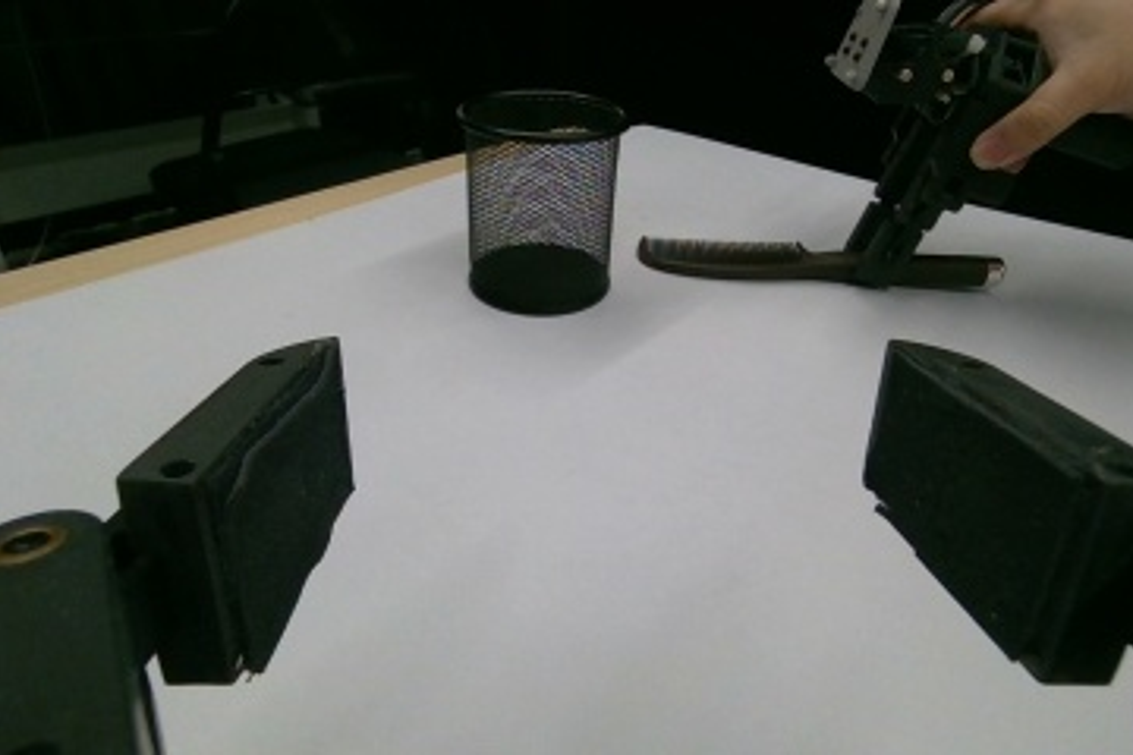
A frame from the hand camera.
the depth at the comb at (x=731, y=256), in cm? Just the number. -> 42.1
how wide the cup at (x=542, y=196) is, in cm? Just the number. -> 7.6
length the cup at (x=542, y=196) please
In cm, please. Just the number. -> 12.7
